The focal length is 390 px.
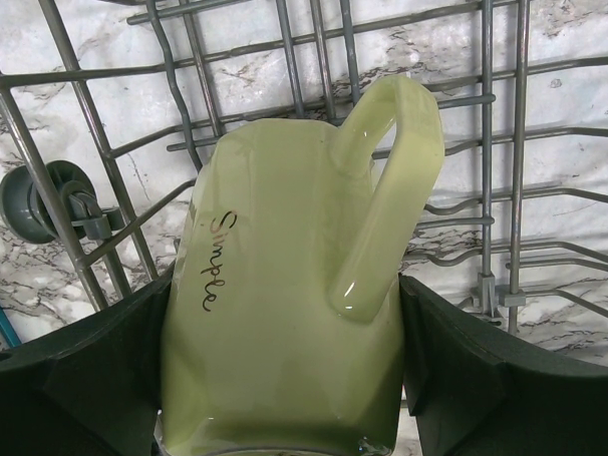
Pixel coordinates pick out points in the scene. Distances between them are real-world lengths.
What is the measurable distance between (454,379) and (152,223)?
188 millimetres

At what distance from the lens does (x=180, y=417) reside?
94 millimetres

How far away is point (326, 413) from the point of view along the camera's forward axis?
0.296 feet

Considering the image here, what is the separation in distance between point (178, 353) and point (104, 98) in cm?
15.7

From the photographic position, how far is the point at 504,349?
7.8 cm

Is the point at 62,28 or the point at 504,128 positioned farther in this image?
the point at 504,128

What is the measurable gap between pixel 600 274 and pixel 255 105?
203mm

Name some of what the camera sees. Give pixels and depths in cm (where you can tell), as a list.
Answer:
- rack wires (313, 50)
- mug (283, 321): 9.6 cm

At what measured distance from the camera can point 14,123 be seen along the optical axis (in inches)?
4.51

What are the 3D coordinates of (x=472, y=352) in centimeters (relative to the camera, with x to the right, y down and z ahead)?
(3.5, 2.6, 8.1)

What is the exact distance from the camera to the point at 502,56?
17.2 cm

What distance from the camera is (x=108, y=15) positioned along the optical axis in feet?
0.604

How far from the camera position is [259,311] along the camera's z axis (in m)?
0.098

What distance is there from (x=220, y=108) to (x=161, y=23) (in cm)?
4.4

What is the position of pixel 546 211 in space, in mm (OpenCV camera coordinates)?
(123, -8, 198)

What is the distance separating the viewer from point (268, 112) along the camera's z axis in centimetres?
19.2

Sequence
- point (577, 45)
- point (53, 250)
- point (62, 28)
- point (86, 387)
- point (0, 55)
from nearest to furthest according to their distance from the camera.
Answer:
point (86, 387) → point (62, 28) → point (577, 45) → point (0, 55) → point (53, 250)

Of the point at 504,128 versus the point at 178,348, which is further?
the point at 504,128
